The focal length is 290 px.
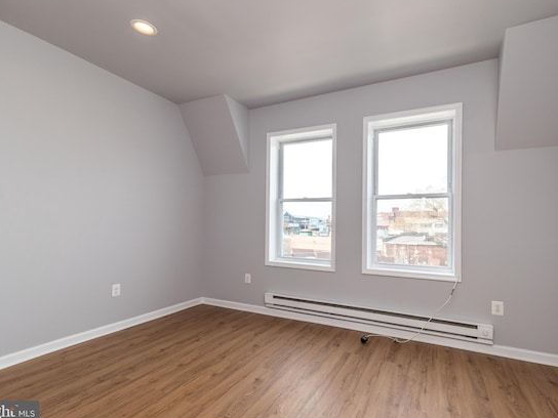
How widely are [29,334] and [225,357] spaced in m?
1.58

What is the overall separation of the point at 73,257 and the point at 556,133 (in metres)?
4.32

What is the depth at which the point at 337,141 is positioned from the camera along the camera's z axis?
3297 mm

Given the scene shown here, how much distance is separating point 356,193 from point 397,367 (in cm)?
168

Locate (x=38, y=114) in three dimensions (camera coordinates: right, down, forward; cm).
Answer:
(-201, -80, 259)

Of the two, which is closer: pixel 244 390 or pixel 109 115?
pixel 244 390

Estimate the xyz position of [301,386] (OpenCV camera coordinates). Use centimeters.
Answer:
(16, 126, 210)

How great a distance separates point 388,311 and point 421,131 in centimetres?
189

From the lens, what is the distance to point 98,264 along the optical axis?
3.03m

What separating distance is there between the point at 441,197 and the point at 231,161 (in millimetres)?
2556

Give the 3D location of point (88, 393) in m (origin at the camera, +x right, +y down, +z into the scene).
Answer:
(-1.26, 1.23, 2.06)

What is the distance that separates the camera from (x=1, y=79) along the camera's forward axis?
2.38m

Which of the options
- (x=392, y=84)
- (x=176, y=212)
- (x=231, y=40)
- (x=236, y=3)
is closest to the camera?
(x=236, y=3)

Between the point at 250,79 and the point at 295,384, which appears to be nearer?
the point at 295,384

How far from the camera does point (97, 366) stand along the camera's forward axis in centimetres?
243

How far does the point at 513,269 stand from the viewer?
2.45 meters

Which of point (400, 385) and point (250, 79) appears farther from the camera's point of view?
point (250, 79)

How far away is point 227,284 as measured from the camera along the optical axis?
404 cm

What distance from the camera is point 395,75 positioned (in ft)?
9.46

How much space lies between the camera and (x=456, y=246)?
2.65 meters

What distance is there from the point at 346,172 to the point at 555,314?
220 centimetres

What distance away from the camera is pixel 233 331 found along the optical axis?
3.14m

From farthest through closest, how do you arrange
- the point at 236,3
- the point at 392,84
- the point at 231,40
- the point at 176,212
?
the point at 176,212 > the point at 392,84 > the point at 231,40 > the point at 236,3
